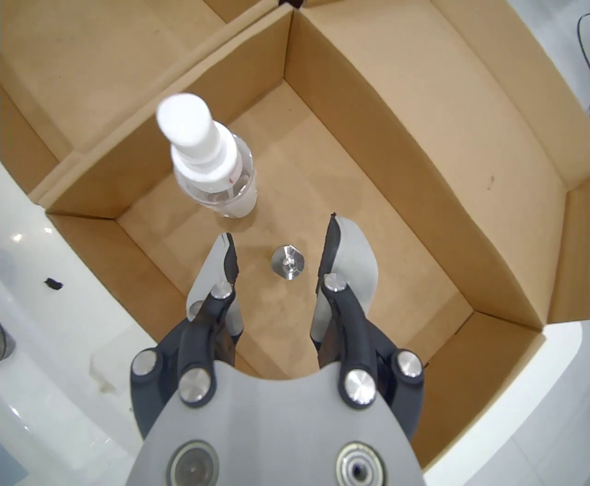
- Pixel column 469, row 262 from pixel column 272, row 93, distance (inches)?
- Approximately 9.2 in.
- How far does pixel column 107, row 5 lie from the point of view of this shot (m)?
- Roughly 0.187 m from the viewpoint.
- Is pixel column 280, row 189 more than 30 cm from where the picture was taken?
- No.
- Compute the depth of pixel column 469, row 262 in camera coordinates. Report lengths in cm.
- Close to 18.4 cm.
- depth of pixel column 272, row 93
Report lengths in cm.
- Roughly 20.2 cm from the viewpoint.
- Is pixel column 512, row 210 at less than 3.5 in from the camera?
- No.
